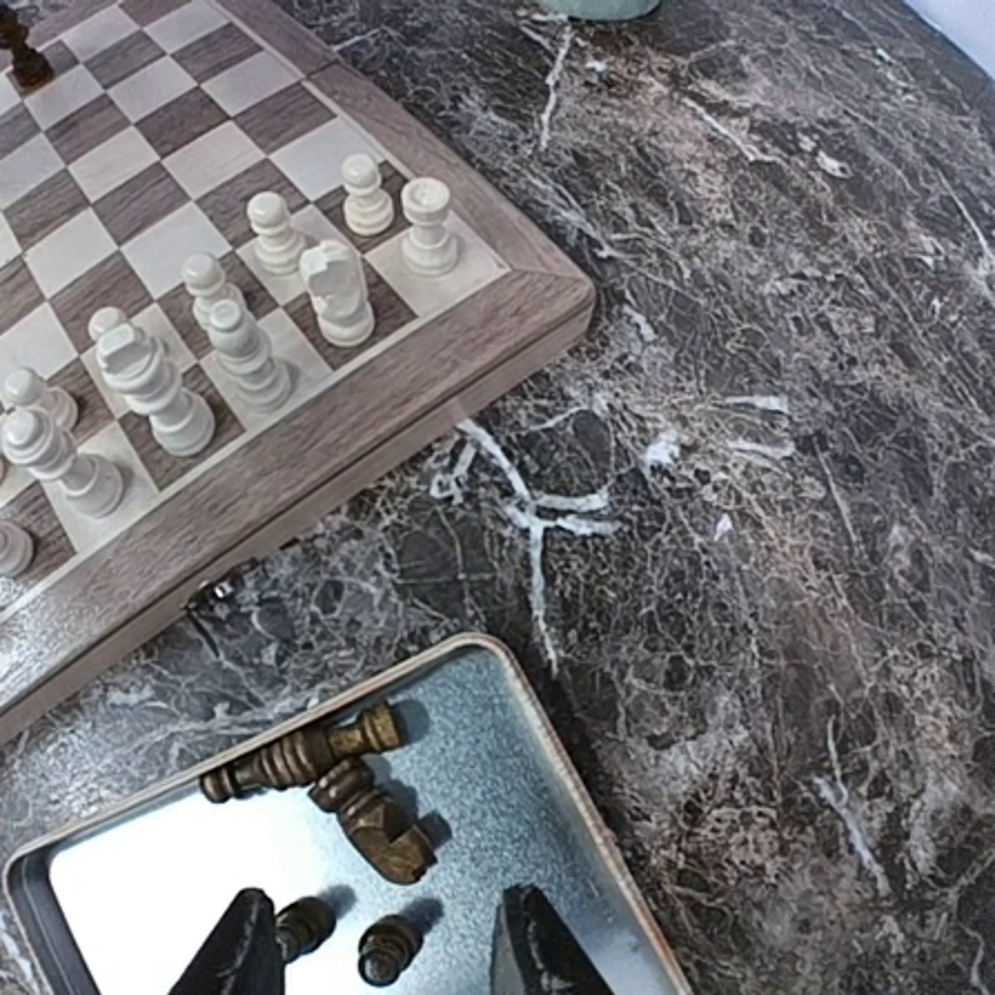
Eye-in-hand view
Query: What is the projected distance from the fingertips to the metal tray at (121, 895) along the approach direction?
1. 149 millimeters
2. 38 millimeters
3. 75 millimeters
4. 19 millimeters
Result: 3
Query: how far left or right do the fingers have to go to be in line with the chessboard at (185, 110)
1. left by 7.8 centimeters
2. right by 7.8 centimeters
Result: 1
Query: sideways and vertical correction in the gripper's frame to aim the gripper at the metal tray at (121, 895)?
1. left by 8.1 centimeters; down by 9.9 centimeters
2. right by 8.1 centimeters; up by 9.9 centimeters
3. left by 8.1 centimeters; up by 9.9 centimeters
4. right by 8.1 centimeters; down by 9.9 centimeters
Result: 1
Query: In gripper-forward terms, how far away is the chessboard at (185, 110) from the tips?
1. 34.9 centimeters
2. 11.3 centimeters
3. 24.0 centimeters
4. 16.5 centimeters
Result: 3
